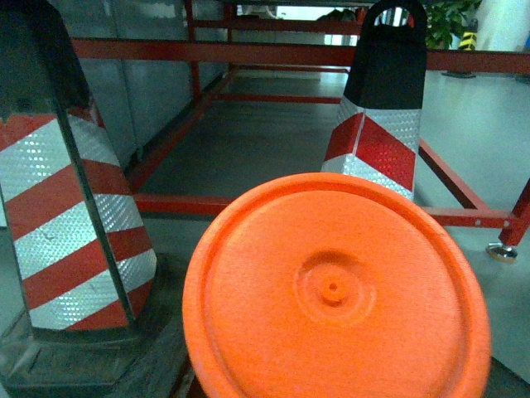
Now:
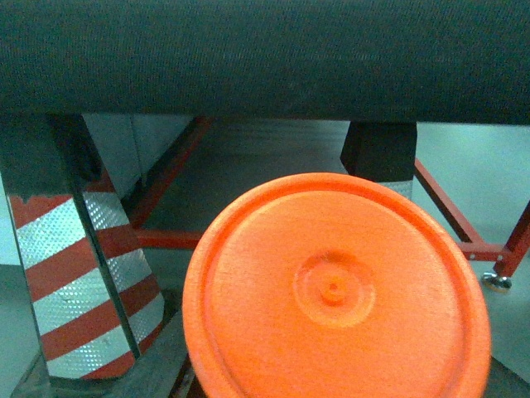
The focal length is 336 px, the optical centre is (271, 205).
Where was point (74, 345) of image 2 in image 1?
[59, 291]
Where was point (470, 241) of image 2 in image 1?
[475, 208]
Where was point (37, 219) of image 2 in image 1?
[18, 142]
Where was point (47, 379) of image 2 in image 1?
[30, 331]
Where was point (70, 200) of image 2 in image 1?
[54, 120]
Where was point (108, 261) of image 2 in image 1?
[96, 196]
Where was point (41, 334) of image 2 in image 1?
[23, 278]
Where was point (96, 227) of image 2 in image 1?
[82, 156]
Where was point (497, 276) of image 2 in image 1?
[503, 245]
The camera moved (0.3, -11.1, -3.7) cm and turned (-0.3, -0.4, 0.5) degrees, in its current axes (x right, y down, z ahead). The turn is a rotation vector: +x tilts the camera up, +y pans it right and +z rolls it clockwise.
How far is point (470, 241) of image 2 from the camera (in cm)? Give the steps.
In image 1: (475, 208)
Lens distortion: small
With the camera's turn undone = (475, 208) rotated by (0.3, 0.4, -0.5) degrees = (478, 204)
Shift in y = 204 - 241 = -37 px
Pixels from centre = 204 - 205 = -1 px
Depth = (focal length × move down - pixels from centre × move ahead) / shift = (336 × (-11.1) - (-1) × (-3.7)) / (-37) = (-3729.6 - 3.7) / (-37) = -3733.3 / (-37) = 100.9 cm
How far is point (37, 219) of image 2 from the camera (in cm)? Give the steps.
In image 1: (18, 142)
Lens distortion: small
With the camera's turn undone = (18, 142) rotated by (0.3, 0.4, -0.5) degrees = (21, 143)
Shift in y = 143 - 219 = -76 px
Pixels from centre = 143 - 205 = -62 px
Depth = (focal length × move down - pixels from centre × move ahead) / shift = (336 × (-11.1) - (-62) × (-3.7)) / (-76) = (-3729.6 - 229.4) / (-76) = -3959 / (-76) = 52.1 cm
